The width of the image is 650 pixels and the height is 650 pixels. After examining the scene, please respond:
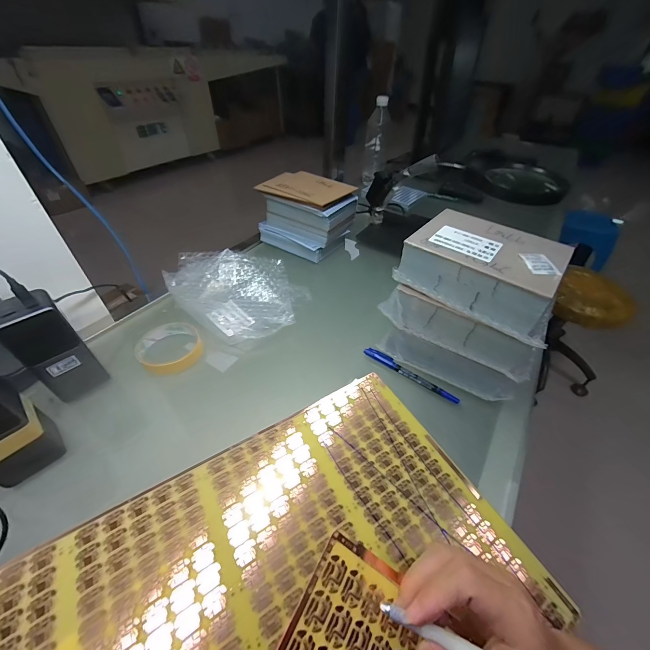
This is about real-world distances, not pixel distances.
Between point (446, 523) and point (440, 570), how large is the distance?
4.42 inches

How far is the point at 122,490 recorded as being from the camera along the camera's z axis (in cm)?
43.9

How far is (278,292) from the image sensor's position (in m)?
0.501

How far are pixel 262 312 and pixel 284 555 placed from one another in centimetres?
34.1

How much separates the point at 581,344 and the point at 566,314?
0.265 meters

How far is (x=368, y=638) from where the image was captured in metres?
0.194

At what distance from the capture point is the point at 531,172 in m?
0.503

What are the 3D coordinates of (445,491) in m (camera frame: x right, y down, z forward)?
(0.124, 0.171, 0.308)

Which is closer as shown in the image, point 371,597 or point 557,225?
point 371,597

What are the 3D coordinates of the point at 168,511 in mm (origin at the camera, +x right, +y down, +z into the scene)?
(-148, 176, 281)

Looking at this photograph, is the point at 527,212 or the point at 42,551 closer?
the point at 42,551

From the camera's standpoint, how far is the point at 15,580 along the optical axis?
0.793ft

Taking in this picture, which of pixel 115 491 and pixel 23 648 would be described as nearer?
pixel 23 648

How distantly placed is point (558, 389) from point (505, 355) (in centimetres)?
122.2

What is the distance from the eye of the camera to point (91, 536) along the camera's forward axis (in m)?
0.264

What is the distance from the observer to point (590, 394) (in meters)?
1.243

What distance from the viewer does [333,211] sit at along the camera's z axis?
1.795 feet

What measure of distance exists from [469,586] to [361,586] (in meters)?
0.071

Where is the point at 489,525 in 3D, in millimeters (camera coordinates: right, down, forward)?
(159, 193, 288)

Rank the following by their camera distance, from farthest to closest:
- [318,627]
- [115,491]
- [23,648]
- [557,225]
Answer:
[557,225]
[115,491]
[23,648]
[318,627]

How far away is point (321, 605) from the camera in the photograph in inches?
7.48

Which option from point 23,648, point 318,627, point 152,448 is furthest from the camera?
point 152,448

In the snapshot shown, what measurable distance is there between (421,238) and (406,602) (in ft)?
1.052
